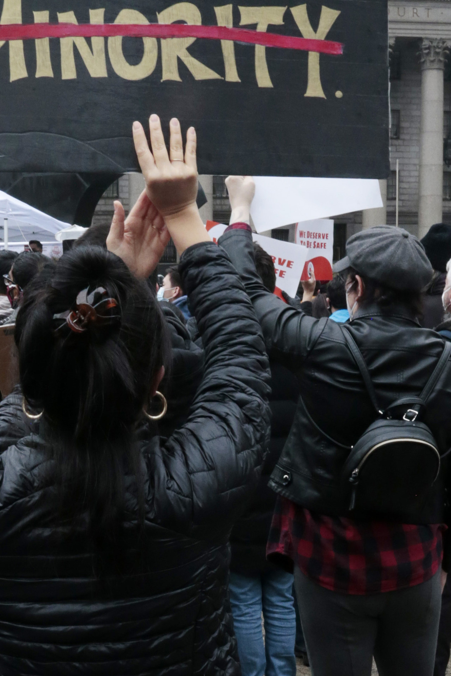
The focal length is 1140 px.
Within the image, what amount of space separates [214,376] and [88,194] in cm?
106

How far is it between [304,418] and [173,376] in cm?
154

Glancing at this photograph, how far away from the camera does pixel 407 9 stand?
6459 cm

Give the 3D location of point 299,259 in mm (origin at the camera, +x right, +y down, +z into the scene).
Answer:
(466, -483, 7385)

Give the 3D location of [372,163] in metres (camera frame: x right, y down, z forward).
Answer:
(0.35, -0.41, 2.85)

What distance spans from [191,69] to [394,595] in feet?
5.35

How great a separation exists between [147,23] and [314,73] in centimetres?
42

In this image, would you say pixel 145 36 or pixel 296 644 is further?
pixel 296 644

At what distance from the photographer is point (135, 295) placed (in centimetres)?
186

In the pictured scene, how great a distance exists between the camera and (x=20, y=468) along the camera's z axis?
1.82 metres

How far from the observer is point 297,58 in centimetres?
278

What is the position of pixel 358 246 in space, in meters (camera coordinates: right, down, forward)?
(0.40, -0.27, 3.57)

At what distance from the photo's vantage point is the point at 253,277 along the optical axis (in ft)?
8.47

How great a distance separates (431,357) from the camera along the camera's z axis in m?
3.52

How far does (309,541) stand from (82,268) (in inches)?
72.5

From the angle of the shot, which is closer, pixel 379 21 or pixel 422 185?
pixel 379 21

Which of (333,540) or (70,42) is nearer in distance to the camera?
(70,42)

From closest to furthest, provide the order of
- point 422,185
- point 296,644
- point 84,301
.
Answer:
point 84,301 < point 296,644 < point 422,185

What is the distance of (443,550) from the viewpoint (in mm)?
3914

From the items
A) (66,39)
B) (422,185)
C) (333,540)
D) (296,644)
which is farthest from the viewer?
(422,185)

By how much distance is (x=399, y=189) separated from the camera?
207 feet

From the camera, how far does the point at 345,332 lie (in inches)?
135

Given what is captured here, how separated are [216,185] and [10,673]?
61.0 meters
